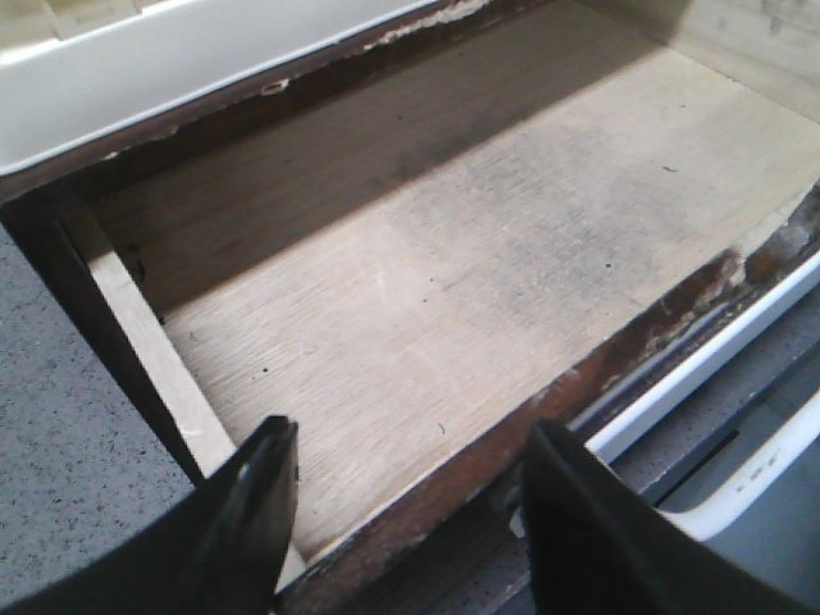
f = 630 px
### how far away is the drawer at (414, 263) from the camera in this shot
(in millimeters)
263

### What's the left-right separation from the fingertips to the drawer (millimeters)? Positive means right.
4

